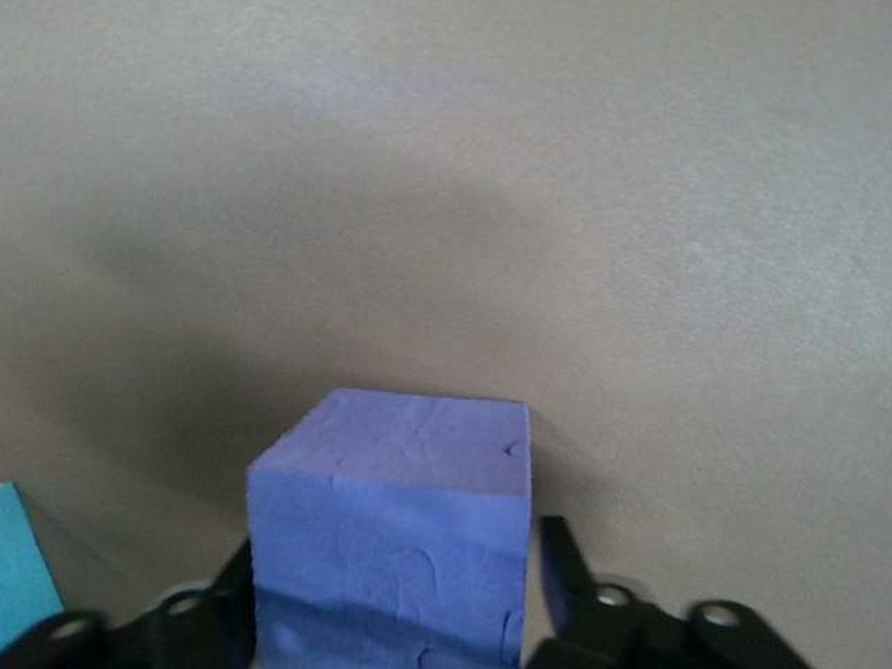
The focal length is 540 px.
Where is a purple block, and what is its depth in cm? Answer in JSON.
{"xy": [388, 508], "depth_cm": 10.8}
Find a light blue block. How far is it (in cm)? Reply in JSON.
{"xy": [29, 598], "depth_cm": 19.2}
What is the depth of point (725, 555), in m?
0.16
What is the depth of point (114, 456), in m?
0.19
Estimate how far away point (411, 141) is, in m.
0.15
